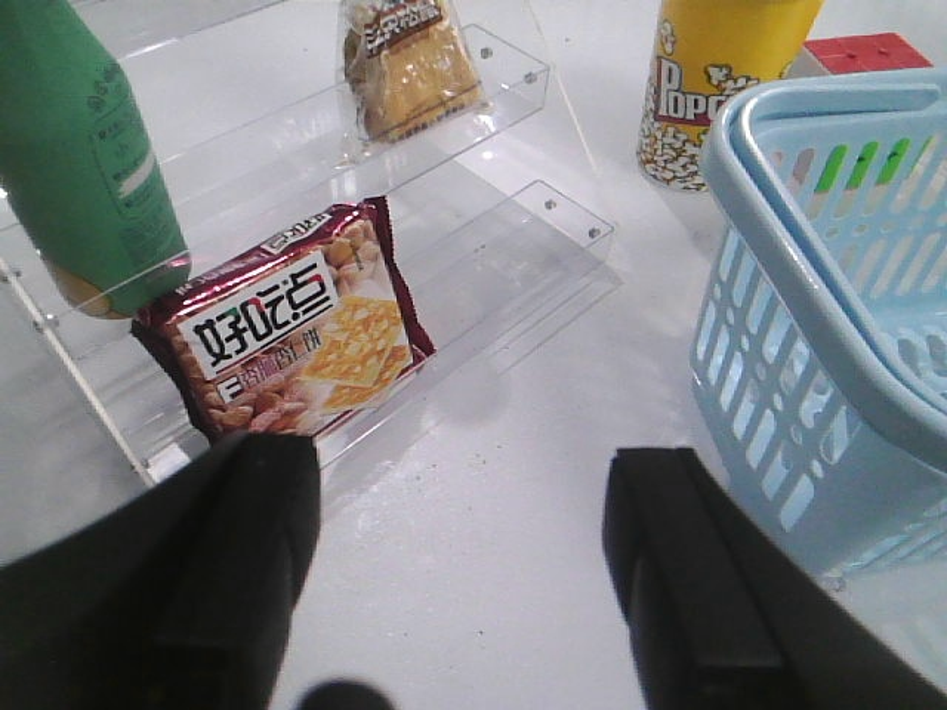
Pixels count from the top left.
how wide would u say the cracker packet at (293, 336) is 137 millimetres.
Estimate the distance that separates the green bottle at (80, 173) and the cracker packet at (293, 336). 124 millimetres.
Tell me the distance from the camera to the basket at (820, 351). 280 millimetres.
Do you think the green bottle at (80, 173) or the popcorn cup at (718, 48) is closer to the camera? The green bottle.
